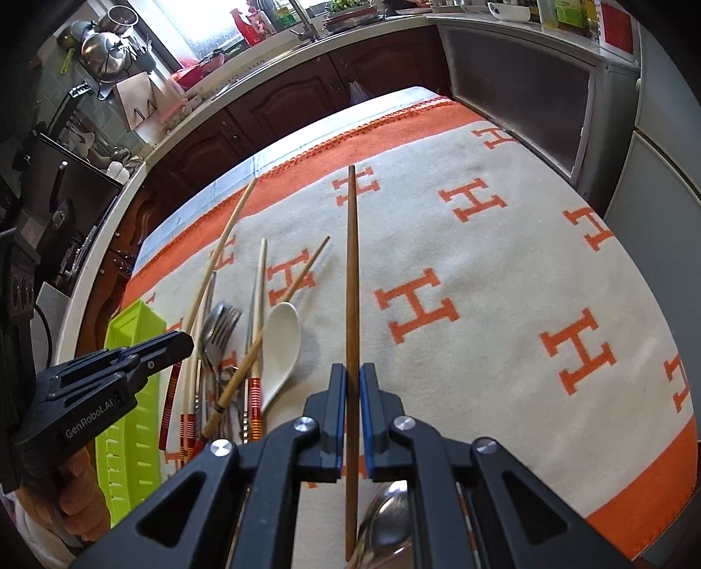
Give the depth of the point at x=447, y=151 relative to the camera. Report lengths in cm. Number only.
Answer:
23.9
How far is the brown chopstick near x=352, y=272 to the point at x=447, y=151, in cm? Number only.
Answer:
19.4
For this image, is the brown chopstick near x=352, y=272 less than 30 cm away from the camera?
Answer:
Yep
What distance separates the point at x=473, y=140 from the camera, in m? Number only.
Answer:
0.234
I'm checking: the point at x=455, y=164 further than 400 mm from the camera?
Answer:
Nope
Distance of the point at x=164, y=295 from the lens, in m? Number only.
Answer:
0.310
